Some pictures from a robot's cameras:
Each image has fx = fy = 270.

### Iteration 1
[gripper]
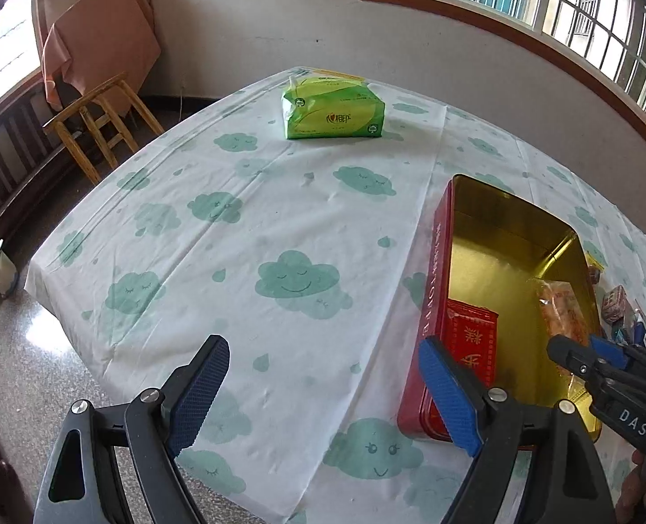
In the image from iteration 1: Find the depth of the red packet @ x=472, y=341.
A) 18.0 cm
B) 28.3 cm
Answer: A

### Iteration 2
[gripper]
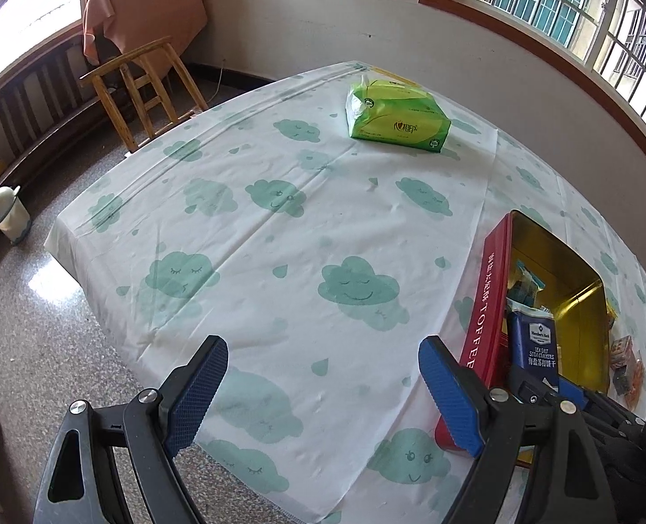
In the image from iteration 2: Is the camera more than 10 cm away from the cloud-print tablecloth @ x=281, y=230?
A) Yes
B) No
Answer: A

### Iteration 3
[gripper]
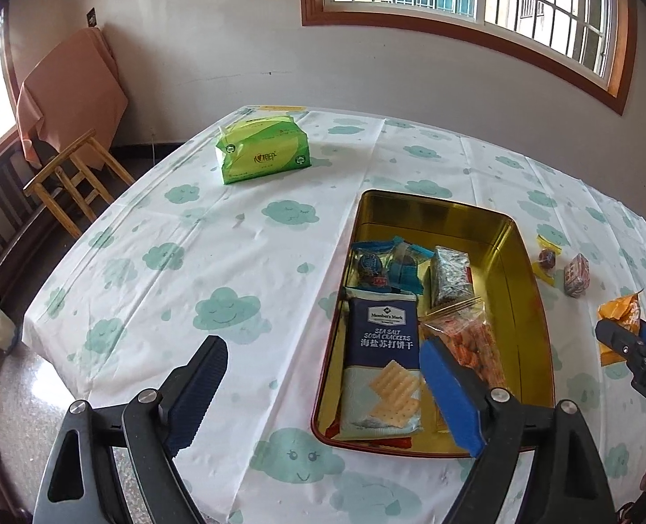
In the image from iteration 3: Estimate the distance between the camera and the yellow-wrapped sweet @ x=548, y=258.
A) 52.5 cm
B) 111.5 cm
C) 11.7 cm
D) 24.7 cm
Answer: D
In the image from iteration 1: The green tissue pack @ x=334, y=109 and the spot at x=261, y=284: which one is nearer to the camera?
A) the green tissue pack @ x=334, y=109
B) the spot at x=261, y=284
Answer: B
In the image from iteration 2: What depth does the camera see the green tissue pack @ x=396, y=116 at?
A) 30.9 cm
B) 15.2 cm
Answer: A
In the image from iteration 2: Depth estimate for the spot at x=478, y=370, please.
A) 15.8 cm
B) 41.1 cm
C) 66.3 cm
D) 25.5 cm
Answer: A
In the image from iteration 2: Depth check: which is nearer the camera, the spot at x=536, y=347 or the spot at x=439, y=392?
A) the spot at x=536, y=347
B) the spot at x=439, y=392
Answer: B
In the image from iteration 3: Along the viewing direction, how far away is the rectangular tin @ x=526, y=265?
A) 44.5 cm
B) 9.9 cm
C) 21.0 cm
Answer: C
